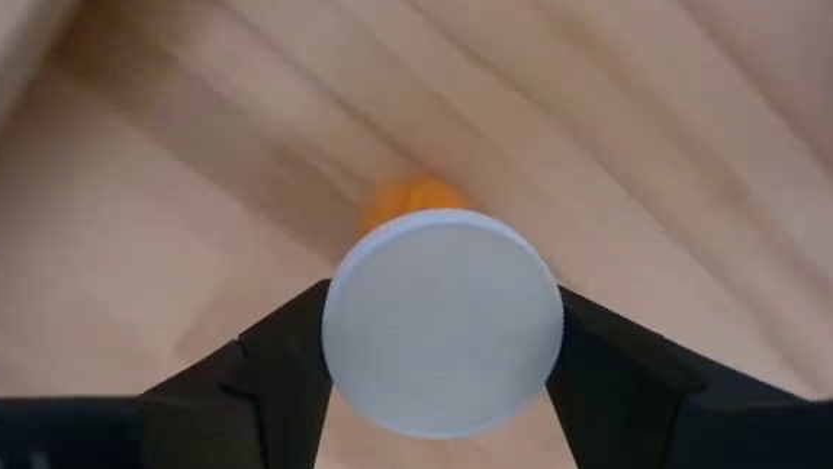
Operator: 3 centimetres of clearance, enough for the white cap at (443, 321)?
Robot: no
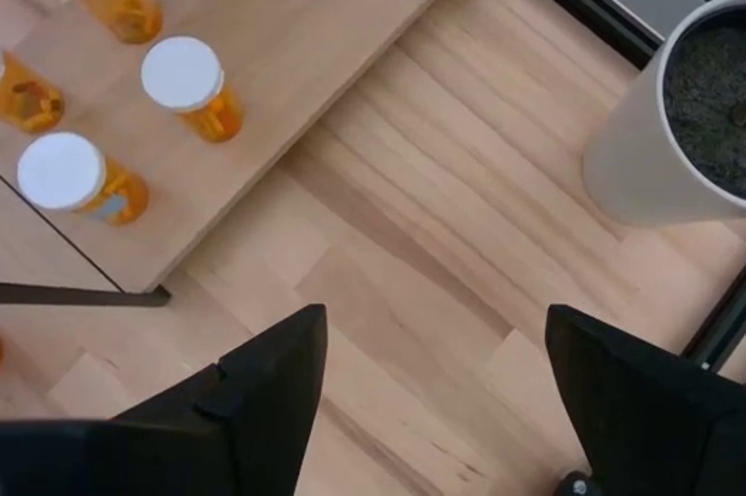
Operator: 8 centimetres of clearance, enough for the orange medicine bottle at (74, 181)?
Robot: yes
